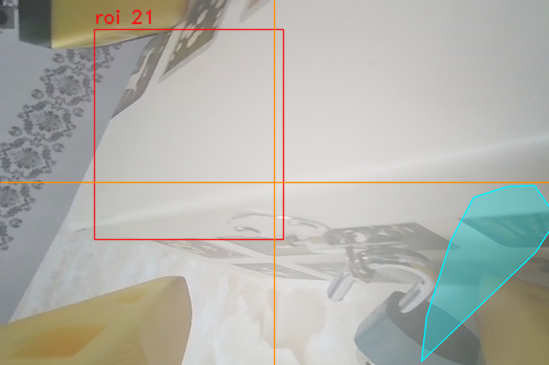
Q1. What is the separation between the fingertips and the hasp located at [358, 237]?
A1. 2.7cm

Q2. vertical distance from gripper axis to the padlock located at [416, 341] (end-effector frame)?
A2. 1.1cm down

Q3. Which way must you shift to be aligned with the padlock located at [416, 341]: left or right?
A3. right

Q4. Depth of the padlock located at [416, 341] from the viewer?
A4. 9.5cm

